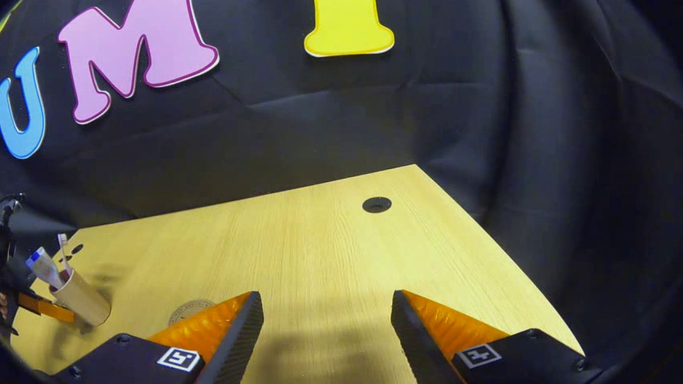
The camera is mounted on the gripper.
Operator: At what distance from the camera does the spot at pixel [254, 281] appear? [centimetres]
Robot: 34.1 centimetres
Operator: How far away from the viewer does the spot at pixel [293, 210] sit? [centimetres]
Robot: 50.7 centimetres
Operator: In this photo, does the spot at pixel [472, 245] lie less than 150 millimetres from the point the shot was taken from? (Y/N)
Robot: N
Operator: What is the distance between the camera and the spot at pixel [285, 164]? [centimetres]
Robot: 53.0 centimetres
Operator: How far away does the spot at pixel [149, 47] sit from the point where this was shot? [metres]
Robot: 0.293 metres
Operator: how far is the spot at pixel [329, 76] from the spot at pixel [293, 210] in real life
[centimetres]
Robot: 30.2 centimetres
